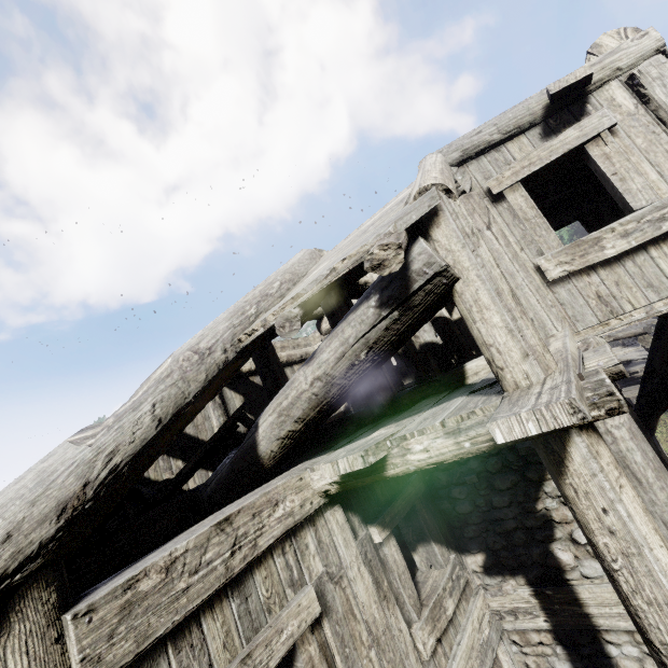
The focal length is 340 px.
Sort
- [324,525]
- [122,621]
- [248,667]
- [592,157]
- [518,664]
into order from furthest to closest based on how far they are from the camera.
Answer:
[518,664], [592,157], [324,525], [248,667], [122,621]

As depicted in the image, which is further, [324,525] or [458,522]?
[458,522]

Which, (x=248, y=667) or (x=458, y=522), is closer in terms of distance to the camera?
(x=248, y=667)

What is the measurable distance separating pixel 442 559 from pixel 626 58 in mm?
6209

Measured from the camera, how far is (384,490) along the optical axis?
14.6 ft

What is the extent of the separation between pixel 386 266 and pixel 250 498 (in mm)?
2329

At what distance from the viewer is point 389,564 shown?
154 inches

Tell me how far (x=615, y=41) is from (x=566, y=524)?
5.66m

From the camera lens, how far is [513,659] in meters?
4.65

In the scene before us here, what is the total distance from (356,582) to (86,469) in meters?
2.69

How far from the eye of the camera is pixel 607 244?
3.88 metres

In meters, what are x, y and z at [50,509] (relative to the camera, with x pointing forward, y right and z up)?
(1.99, -1.64, -1.01)

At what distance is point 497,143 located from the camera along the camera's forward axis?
176 inches

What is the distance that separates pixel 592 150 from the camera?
12.9 ft

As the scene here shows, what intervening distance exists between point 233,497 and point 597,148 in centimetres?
593

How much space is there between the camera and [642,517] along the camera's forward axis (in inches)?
86.8

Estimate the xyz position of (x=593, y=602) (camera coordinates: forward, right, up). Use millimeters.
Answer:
(4078, 3078, -3196)

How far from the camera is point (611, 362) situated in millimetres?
2887

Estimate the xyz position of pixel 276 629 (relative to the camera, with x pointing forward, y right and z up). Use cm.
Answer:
(266, -45, -229)

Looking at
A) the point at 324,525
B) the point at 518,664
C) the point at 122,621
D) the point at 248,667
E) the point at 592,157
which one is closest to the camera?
the point at 122,621

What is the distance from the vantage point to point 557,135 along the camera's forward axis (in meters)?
4.12

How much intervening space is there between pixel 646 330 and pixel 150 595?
18.9 m

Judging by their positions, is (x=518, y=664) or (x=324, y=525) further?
(x=518, y=664)
